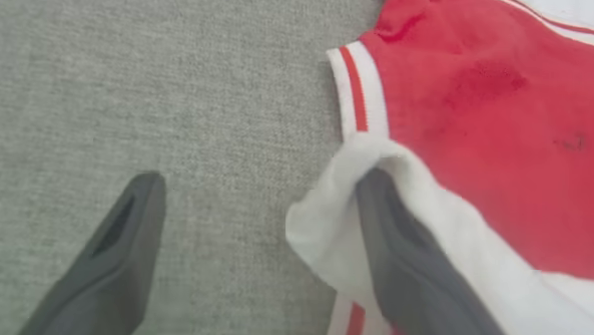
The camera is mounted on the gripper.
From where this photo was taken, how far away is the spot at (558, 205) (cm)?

About 16.4 cm.

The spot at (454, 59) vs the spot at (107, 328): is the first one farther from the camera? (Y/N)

Y

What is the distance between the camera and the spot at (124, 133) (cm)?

13.7 cm.

